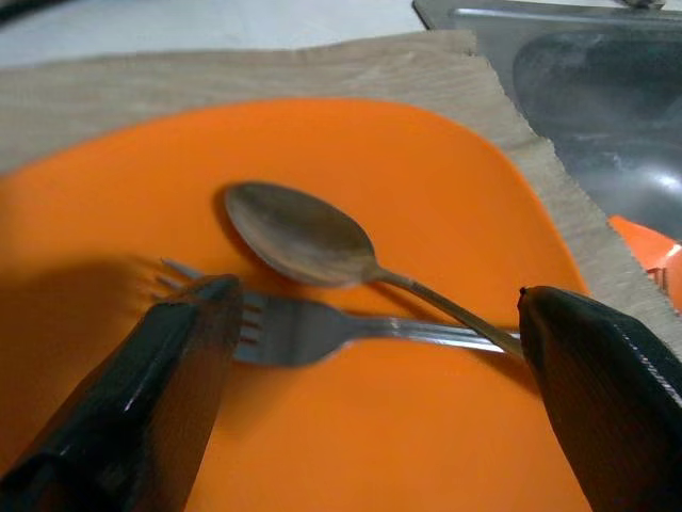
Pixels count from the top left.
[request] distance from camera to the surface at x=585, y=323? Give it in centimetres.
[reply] about 7.7 centimetres
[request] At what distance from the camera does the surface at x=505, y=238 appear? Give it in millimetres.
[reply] about 193 millimetres
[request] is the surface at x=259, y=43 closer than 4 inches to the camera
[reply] no
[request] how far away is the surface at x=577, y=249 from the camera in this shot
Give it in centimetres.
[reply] about 20.7 centimetres
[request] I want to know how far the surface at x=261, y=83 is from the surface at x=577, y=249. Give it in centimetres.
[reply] about 17.5 centimetres
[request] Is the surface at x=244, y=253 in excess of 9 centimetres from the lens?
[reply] yes
